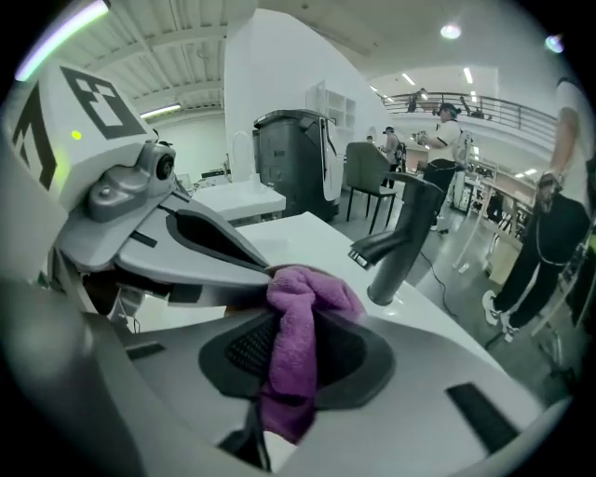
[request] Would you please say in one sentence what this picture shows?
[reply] It shows a robotic gripper holding a piece of cloth at a white work surface in a bright indoor workspace with people in the background.
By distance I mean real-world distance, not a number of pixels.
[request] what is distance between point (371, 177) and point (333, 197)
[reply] Roughly 41.7 cm.
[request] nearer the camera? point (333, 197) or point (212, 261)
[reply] Point (212, 261).
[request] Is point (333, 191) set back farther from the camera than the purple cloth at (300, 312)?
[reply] Yes.
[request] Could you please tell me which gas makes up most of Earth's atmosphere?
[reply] Nitrogen.
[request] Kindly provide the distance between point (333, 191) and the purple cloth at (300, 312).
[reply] Roughly 137.5 cm.
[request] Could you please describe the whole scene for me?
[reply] A fisheye view shows grey gripper jaws close to the camera, with a fuzzy cloth held between them, and another robotic device with a black-and-white marker block on the left. Behind them are white work surfaces, a dark faucet-like fixture, a large dark bin and a chair. People are standing in the bright, open room, and there is a railed upper level in the background.
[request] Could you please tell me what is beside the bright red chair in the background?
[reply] The chair is actually dark greyish-green; a large dark bin is beside it.
